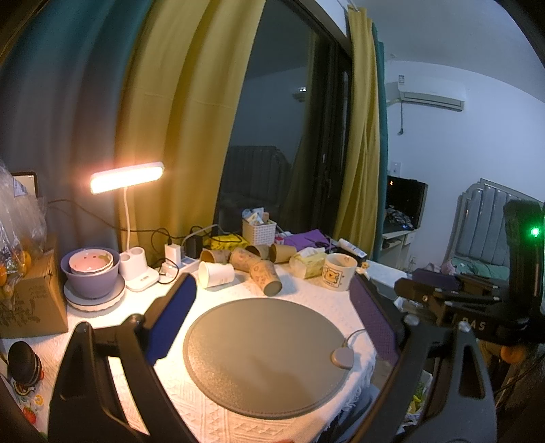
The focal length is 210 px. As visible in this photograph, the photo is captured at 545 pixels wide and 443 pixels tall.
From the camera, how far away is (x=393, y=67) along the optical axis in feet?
5.34

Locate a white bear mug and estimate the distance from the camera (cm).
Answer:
(339,272), 54.8 cm

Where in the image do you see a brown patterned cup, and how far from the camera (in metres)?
(266,282), 0.507 metres

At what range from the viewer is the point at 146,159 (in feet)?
1.50

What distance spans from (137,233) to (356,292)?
0.56 m

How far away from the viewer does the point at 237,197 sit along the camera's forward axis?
99.3 cm

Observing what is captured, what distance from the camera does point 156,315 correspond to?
76 mm

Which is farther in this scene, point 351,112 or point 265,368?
point 351,112

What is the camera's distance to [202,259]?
61.1 cm

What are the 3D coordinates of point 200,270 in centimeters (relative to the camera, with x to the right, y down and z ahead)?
(-19.1, 13.5, 53.5)

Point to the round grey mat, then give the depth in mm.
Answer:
[266,354], 321 mm

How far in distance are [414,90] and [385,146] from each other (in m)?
1.28

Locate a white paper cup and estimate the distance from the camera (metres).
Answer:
[215,274], 0.508 metres

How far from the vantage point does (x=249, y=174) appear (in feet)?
3.38

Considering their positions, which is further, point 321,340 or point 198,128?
point 198,128

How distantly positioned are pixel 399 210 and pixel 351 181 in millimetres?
919

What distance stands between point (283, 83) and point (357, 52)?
0.64 metres

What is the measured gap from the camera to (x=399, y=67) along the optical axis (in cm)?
158.0

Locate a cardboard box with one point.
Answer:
(31, 300)

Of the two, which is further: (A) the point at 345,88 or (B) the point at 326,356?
(A) the point at 345,88

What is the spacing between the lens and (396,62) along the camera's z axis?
157.8cm

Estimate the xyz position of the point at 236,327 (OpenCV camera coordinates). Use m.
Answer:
(-0.071, 0.220, 0.387)
